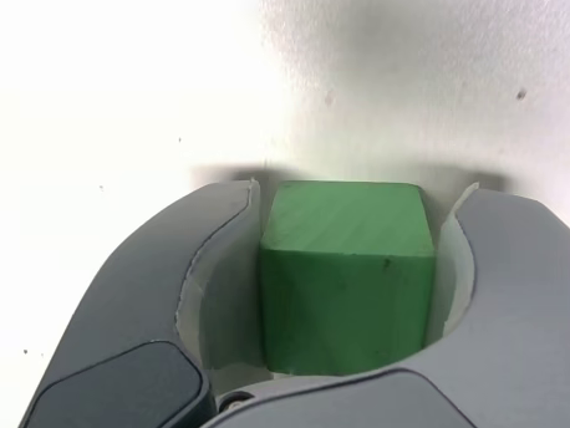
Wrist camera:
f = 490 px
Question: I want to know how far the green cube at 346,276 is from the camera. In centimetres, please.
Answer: 11.1

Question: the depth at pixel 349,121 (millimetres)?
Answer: 137

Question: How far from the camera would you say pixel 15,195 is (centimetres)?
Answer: 16.3

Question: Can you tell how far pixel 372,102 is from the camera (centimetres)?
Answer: 13.3

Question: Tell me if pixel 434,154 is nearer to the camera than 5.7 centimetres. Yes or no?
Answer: No.

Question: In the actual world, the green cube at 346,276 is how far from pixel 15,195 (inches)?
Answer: 4.8

